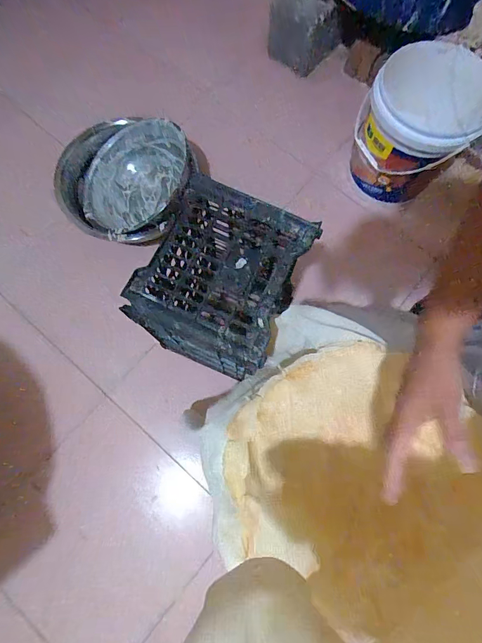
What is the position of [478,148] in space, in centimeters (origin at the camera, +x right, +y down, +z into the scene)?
(72.0, -52.4, 104.5)

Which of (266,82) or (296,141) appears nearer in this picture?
(266,82)

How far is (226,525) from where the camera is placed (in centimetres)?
54.1

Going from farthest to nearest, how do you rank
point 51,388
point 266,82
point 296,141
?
point 296,141, point 266,82, point 51,388

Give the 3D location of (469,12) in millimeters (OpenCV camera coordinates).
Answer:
(664, -898, 992)

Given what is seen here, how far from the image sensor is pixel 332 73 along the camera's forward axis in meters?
1.267

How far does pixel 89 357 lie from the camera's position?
104.1 cm

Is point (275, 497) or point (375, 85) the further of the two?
point (375, 85)

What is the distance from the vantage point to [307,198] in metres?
1.721

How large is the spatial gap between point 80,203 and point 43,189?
10.3 cm

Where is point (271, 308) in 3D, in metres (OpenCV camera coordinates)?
(0.054, -0.024, 0.633)

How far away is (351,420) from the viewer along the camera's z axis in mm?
545

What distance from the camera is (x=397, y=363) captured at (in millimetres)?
557

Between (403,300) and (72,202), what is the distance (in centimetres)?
105.0

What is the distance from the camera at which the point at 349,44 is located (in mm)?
1216

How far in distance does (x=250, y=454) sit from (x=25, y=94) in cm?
109.0

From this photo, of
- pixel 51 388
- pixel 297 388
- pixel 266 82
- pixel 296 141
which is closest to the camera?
pixel 297 388

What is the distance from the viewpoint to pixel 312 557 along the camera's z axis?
18.71 inches

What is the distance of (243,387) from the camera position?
67.3 centimetres

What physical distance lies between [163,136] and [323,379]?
88.0 cm

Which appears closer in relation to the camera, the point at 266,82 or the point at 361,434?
the point at 361,434

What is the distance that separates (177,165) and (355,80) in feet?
2.680

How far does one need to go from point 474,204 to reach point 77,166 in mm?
1237
